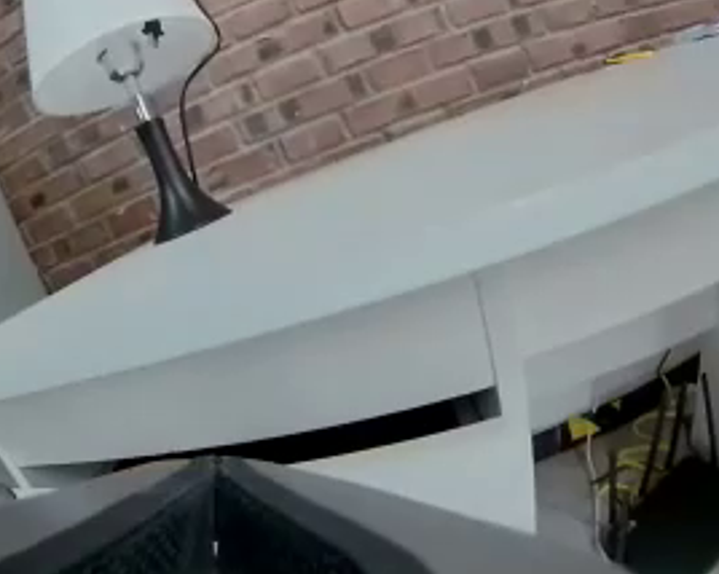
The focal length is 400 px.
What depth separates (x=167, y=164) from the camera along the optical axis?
38.8 centimetres

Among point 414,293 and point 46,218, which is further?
point 46,218

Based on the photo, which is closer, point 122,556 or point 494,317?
point 122,556

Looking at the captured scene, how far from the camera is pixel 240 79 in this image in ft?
2.059

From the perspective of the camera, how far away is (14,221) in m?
0.616

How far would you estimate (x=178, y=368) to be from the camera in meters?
0.173

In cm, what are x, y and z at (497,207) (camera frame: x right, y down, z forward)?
(3.4, -1.8, 9.9)

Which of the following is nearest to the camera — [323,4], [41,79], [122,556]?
[122,556]

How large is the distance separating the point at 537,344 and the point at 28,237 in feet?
2.886

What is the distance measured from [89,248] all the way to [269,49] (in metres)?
0.517

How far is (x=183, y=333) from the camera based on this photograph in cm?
10.3

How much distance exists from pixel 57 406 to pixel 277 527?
18.5 cm

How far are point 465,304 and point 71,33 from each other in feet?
1.242

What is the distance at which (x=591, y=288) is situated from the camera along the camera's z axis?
0.175m

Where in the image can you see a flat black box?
(685, 527)

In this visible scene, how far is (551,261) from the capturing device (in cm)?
16.8

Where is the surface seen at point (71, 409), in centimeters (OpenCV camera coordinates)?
(-15.5, 7.4, 18.2)

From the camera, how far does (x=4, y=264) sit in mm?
516
